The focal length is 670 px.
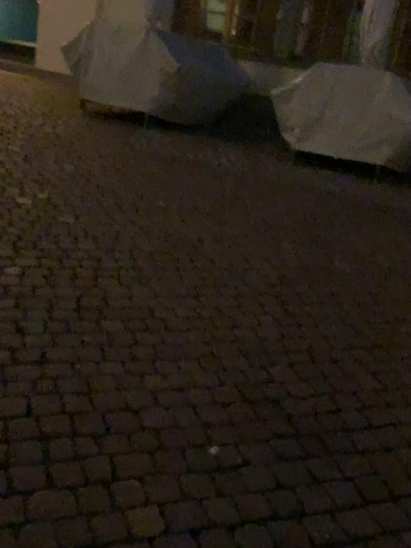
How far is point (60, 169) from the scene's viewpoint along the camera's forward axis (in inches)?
179

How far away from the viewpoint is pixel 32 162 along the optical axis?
4.55m

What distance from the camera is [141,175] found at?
4.79m

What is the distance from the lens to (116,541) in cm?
164

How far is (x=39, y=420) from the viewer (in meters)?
2.06

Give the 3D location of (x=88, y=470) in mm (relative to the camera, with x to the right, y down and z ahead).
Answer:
(-332, 558, 1879)

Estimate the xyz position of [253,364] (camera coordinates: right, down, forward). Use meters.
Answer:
(0.19, 0.35, 2.57)

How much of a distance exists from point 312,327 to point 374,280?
0.87 meters

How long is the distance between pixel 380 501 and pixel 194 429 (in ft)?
2.01

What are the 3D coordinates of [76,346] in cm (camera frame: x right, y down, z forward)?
(-48, 27, 250)

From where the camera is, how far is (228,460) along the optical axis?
201 cm

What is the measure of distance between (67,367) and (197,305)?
0.81 metres

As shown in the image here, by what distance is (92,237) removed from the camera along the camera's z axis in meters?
3.59

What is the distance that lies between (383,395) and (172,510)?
1.07 meters

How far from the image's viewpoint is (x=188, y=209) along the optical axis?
14.2 feet

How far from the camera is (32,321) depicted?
2641 millimetres

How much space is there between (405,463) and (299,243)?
2119 mm
